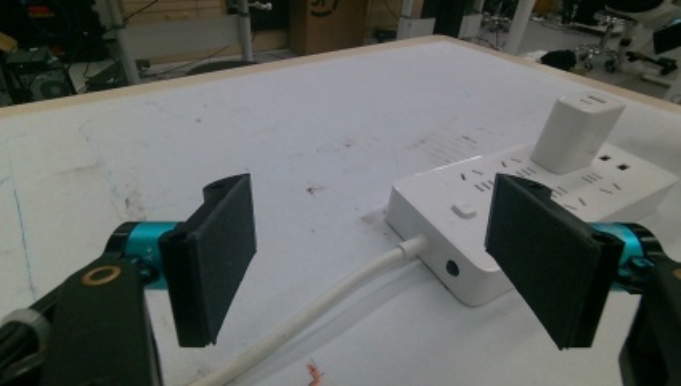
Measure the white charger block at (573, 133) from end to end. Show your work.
Physical size ≈ 6.0 cm
Endpoints: (552, 170), (596, 94)
Size in the image = √((596 - 552)² + (170 - 94)²) = 88 px
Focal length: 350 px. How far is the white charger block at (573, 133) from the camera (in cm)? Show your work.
Distance = focal length · physical size / size in the image = 350 · 6.0 / 88 = 23.9 cm
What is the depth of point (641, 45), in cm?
283.7
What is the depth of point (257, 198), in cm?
25.4
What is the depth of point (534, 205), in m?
0.087
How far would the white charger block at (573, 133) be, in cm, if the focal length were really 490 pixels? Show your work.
Distance = focal length · physical size / size in the image = 490 · 6.0 / 88 = 33.4 cm
